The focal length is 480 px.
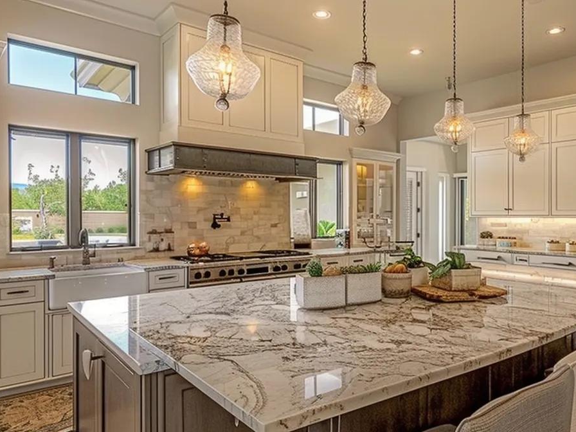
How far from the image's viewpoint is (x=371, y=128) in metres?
6.98

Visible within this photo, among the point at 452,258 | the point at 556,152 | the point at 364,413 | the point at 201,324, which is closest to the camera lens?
the point at 364,413

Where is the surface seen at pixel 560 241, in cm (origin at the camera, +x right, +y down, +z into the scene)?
(331, 31, 542)

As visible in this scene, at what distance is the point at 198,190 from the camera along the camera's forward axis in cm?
516

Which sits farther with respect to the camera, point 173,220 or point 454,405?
point 173,220

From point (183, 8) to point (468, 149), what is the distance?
154 inches

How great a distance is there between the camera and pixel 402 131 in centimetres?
729

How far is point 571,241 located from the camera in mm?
5307

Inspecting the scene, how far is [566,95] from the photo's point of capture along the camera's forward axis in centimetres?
526

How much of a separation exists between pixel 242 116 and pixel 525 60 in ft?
11.3

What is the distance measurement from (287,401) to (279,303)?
45.1 inches

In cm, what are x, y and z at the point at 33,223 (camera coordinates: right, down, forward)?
(-213, 6, 446)

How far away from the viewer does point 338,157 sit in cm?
649

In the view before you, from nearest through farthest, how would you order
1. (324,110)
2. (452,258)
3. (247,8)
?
(452,258) < (247,8) < (324,110)

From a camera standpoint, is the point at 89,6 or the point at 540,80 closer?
the point at 89,6

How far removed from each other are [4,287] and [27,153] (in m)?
1.31

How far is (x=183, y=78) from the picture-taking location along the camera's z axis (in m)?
4.64

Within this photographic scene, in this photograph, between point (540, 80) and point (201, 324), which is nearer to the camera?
point (201, 324)

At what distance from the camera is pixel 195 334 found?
1.73 meters

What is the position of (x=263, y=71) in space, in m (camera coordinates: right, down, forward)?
(-0.23, -1.52, 5.13)

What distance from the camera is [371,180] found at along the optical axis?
6884mm

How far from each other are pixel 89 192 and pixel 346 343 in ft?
12.4

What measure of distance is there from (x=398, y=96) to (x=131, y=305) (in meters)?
5.99
